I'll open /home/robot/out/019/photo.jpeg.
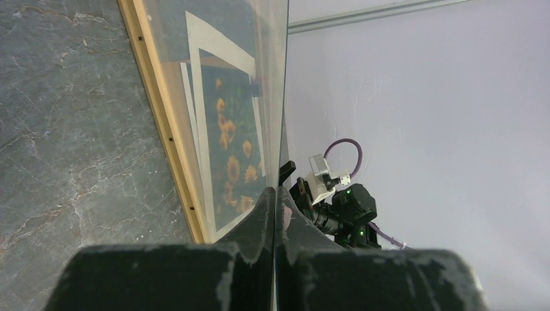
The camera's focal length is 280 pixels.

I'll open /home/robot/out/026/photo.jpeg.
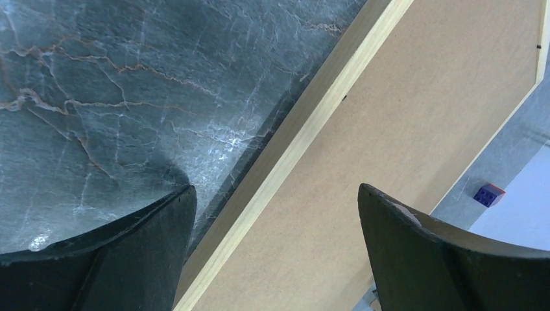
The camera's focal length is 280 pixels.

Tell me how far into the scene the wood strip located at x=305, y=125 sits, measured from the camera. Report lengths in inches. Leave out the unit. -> 6.3
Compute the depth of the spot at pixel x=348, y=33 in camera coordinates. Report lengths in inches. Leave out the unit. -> 6.1
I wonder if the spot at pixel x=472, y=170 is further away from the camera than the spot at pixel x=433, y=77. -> yes
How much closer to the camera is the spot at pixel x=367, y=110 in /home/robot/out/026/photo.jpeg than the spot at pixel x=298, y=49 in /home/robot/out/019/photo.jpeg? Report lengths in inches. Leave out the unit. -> 30.5
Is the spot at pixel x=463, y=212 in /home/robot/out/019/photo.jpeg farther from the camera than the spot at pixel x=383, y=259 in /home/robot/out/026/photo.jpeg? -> yes
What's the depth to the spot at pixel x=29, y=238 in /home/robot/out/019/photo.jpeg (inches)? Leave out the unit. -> 8.2
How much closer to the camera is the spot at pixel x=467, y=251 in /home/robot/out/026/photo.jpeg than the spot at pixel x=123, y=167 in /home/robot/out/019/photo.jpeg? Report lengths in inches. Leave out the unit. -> 9.2
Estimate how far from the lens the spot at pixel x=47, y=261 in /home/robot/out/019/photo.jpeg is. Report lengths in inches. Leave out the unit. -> 8.7
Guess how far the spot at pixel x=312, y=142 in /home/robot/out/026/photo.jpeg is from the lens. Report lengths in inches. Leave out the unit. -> 7.0
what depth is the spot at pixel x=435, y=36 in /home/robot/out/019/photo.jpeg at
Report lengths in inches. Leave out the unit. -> 33.9
